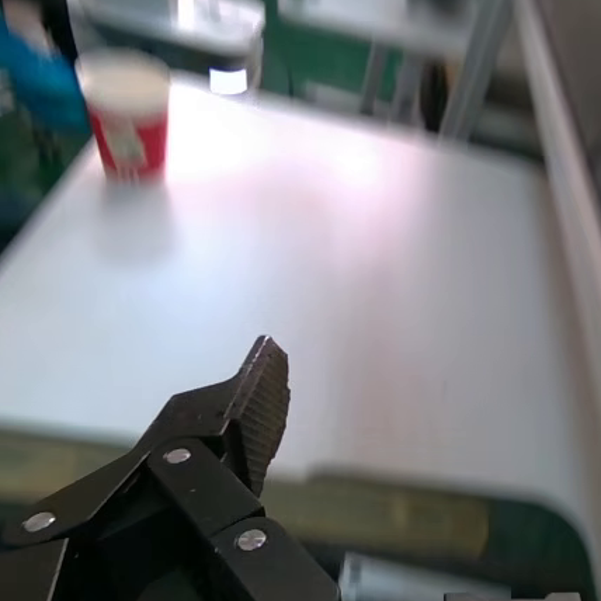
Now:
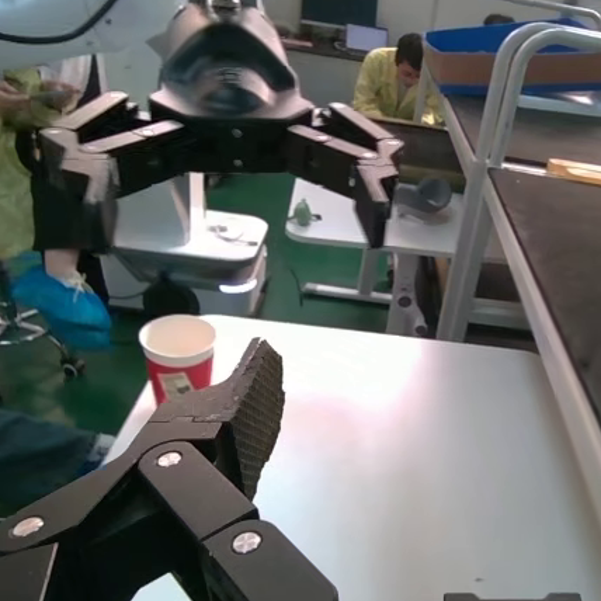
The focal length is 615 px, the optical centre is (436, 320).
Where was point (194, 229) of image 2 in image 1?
[181, 3]
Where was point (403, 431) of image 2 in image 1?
[382, 233]
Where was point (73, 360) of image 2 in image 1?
[48, 143]
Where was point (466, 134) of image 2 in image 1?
out of view
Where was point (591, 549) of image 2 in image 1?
[568, 376]
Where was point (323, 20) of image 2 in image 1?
out of view
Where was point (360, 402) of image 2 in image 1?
[337, 196]
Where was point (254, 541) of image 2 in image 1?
on the gripper
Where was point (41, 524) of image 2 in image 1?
on the gripper
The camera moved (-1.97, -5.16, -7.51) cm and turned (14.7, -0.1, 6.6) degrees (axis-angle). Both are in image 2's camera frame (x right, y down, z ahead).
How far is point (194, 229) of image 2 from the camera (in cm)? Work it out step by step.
In image 1: (181, 3)
Lens distortion: small
With the camera's turn undone = (181, 3) rotated by (-14.7, 0.1, -6.6) degrees = (180, 210)
Shift in y = 210 - 229 = -19 px
Pixels from centre = 210 - 320 = -110 px
Depth = (focal length × move down - pixels from centre × move ahead) / shift = (615 × (-5.16) - (-110) × (-7.51)) / (-19) = (-3173.4 - 826.1) / (-19) = -3999.5 / (-19) = 210.5 cm
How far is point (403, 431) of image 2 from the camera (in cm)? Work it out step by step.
In image 1: (382, 233)
Lens distortion: small
With the camera's turn undone = (382, 233) rotated by (-14.7, 0.1, -6.6) degrees = (383, 398)
Shift in y = 398 - 431 = -33 px
Pixels from centre = 398 - 320 = 78 px
Depth = (focal length × move down - pixels from centre × move ahead) / shift = (615 × (-5.16) - 78 × (-7.51)) / (-33) = (-3173.4 - (-585.78)) / (-33) = -2587.62 / (-33) = 78.4 cm
